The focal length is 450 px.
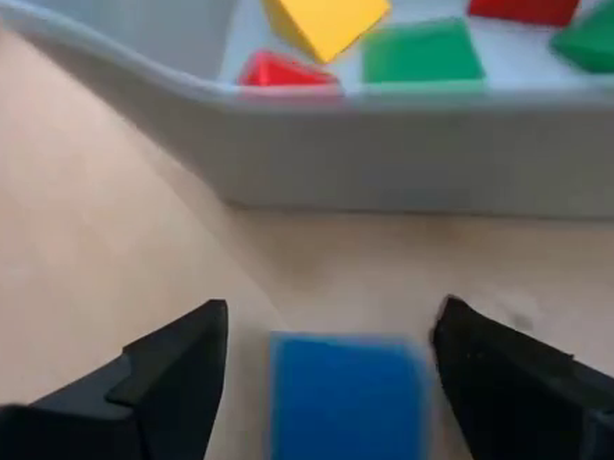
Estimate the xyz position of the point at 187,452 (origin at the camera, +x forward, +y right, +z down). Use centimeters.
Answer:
(7.3, -2.0, 3.7)

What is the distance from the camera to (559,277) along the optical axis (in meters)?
0.110

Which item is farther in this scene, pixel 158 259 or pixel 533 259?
pixel 158 259

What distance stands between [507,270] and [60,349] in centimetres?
12.9

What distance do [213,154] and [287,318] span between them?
0.158ft

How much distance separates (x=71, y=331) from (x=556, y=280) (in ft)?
0.445

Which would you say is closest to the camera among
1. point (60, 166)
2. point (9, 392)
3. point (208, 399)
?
point (208, 399)

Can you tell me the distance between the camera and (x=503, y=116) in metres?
0.071

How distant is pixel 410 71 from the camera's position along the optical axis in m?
0.131

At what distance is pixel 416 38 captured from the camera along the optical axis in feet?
0.451

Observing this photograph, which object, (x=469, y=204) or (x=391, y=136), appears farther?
(x=469, y=204)

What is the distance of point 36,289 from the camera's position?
0.144 meters

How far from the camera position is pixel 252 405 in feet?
0.372

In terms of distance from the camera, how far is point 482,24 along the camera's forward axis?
13.9 centimetres

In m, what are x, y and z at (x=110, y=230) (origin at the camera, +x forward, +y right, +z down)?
(0.147, -0.065, 0.000)

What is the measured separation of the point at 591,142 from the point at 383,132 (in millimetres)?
34

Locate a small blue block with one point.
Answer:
(350,412)

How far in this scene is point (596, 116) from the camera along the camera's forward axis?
6.9 cm
